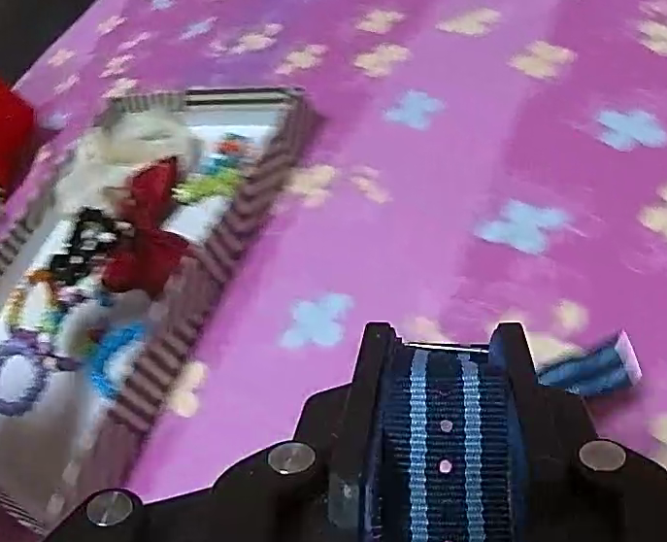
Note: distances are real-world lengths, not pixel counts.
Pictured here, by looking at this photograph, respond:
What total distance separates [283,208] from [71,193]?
0.20 m

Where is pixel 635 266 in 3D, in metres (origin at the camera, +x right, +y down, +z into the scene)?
(0.146, 0.001, 0.266)

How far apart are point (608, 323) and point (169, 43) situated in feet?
1.93

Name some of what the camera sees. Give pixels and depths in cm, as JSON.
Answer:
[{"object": "tray", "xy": [230, 238], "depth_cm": 36.4}]

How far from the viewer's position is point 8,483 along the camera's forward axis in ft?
1.13

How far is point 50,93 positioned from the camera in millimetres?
711

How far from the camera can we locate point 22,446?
358 millimetres

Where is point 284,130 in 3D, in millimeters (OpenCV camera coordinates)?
(-34, -93, 394)

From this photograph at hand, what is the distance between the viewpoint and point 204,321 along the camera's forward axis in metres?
0.36

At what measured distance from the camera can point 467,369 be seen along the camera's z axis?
110 mm

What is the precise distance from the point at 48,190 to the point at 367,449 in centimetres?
48.2

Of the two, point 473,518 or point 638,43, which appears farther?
point 638,43

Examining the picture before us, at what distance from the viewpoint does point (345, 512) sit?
0.07 m

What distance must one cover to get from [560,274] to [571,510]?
22.8 centimetres

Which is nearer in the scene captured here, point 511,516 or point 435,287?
point 511,516

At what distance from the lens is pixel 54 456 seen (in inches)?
13.50

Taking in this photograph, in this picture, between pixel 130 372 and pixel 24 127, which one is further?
pixel 24 127

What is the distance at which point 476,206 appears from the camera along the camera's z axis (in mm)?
329
